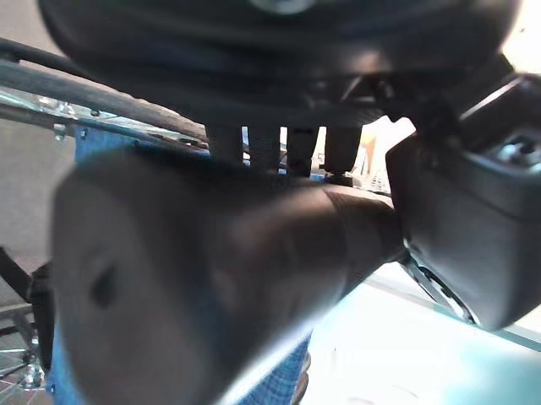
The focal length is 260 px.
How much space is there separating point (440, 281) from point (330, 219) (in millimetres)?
53

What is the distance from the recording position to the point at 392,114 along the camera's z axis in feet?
0.235

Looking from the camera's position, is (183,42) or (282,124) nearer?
(183,42)

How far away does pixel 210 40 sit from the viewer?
4.8 centimetres

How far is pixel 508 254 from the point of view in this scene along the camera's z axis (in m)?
0.066

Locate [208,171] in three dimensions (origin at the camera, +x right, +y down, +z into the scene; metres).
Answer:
(-0.020, -0.010, 0.067)

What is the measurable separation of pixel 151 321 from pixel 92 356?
21 millimetres

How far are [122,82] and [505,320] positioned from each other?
13.6 cm

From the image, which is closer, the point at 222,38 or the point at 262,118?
the point at 222,38

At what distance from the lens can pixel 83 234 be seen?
0.062 meters

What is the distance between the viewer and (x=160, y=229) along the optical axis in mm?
56

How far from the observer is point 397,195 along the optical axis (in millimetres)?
93

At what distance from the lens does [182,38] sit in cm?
4.8

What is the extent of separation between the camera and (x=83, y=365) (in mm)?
61

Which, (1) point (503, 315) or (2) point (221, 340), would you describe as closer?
(2) point (221, 340)

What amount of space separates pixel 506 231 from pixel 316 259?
47mm

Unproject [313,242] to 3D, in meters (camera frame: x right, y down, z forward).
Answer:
(0.008, 0.008, 0.069)

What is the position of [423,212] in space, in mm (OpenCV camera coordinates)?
(45, 0, 83)

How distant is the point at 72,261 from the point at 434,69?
0.098m

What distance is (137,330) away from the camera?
0.184 ft
